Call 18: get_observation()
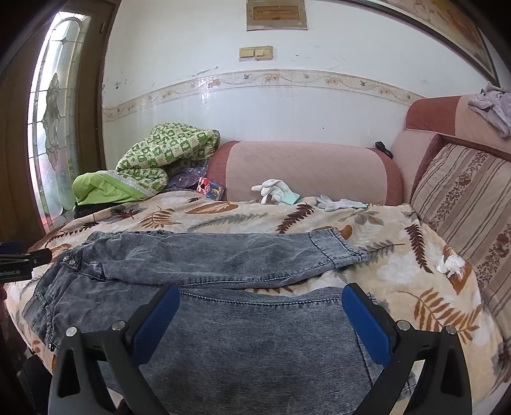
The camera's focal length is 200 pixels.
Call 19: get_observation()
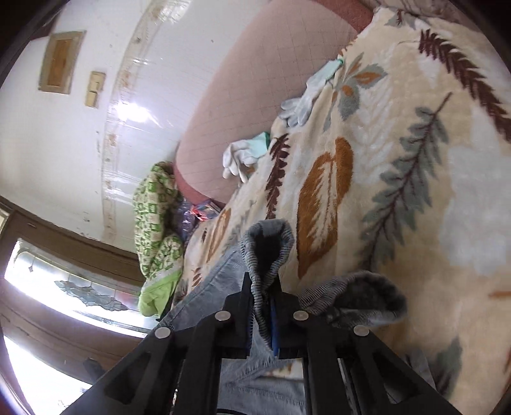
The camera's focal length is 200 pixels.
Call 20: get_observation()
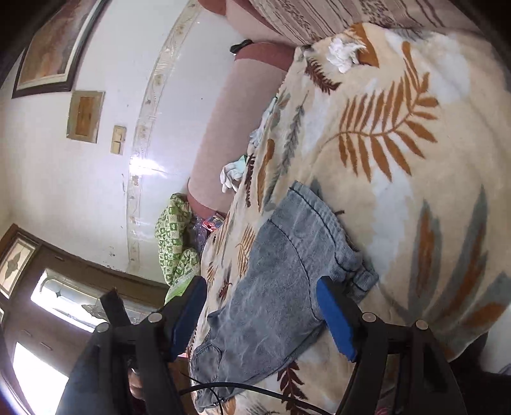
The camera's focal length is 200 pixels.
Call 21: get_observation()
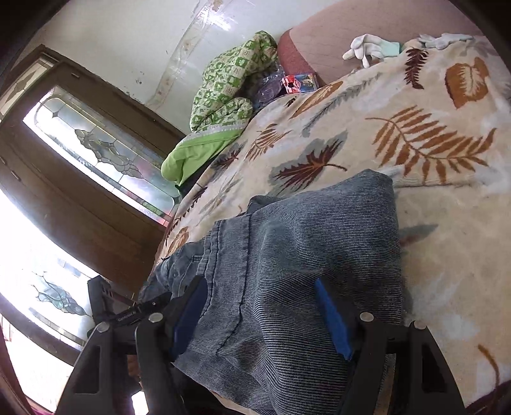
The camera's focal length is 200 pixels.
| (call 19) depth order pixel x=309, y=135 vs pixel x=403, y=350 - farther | pixel x=309, y=135 |
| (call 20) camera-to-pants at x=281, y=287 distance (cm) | 21.4 |
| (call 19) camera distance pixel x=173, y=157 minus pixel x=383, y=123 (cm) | 62.1 |
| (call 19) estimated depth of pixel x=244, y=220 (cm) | 39.5 |
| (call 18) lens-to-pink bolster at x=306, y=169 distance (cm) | 67.4 |
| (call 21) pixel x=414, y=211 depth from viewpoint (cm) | 12.2 |
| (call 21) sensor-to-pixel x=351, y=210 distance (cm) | 13.0 |
